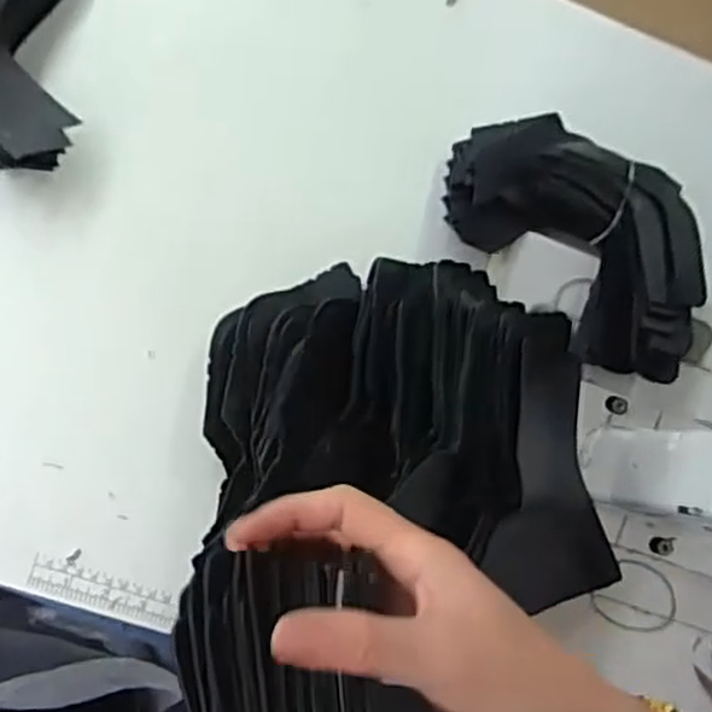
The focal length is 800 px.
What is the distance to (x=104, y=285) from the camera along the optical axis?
1.839 feet

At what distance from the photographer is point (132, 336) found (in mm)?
557

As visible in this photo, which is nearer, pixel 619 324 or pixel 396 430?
pixel 396 430

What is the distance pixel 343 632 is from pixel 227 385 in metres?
0.314

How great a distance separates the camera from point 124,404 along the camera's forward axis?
1.791ft

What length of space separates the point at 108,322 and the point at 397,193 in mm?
233

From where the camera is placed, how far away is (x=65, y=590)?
0.503 m

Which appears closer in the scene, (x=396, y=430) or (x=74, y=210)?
(x=396, y=430)

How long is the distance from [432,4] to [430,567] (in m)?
0.515

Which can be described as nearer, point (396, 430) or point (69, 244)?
point (396, 430)

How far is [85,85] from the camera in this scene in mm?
583

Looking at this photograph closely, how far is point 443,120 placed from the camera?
64.3 centimetres

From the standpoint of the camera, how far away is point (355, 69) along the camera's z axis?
637mm

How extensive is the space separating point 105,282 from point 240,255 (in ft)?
0.320

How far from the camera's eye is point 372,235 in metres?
0.618

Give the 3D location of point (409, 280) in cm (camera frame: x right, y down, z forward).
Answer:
(3.1, -4.2, 53.6)

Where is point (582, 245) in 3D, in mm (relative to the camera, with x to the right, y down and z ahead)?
(160, -72, 625)

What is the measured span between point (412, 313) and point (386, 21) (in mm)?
253

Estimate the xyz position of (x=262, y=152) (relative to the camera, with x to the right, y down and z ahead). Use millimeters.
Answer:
(-72, -139, 614)

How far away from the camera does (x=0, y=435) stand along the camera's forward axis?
0.528 metres

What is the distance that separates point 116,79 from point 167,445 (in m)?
0.256
